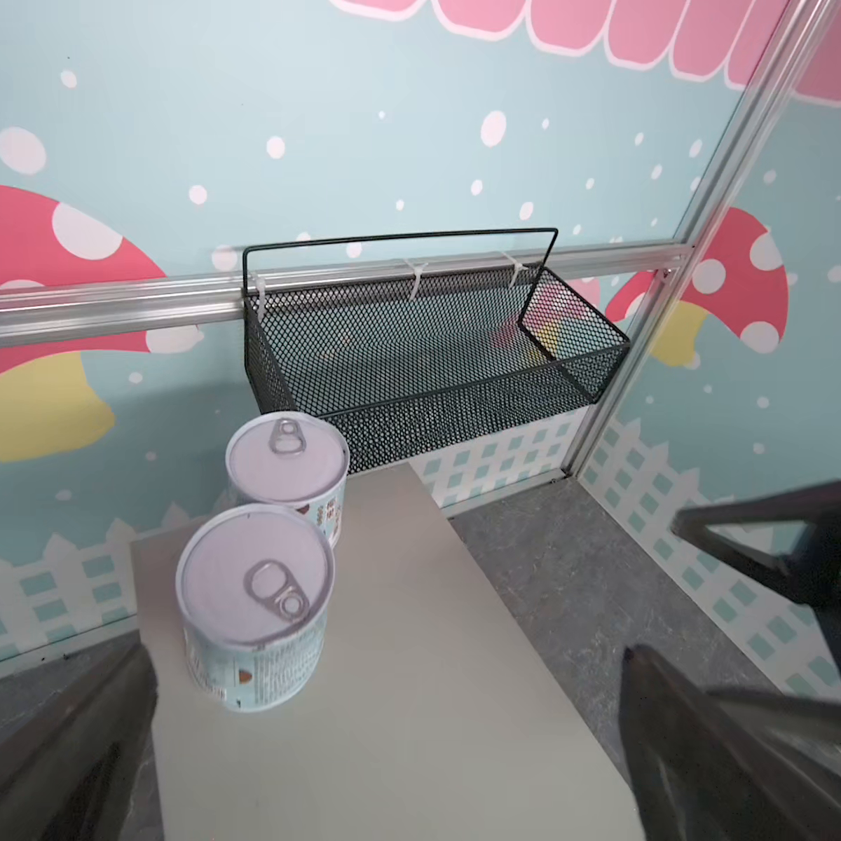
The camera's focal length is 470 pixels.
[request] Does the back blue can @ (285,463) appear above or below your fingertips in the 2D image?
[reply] above
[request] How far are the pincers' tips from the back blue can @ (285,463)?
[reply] 20.1 cm
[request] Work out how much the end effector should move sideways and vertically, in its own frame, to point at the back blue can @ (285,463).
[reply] left 5.5 cm, then down 7.0 cm
